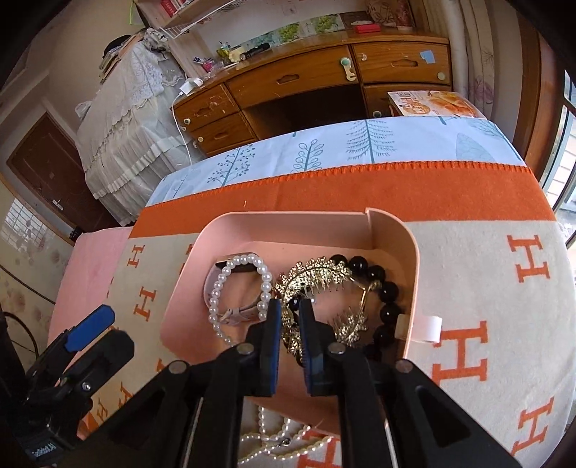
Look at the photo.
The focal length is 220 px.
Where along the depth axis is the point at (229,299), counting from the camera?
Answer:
19.4 centimeters
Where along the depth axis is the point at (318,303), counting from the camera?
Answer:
16.2 centimeters
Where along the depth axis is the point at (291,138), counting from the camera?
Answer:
30.2 centimeters
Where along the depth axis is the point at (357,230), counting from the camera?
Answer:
15.0 centimeters
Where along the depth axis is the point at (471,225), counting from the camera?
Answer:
14.0 centimeters
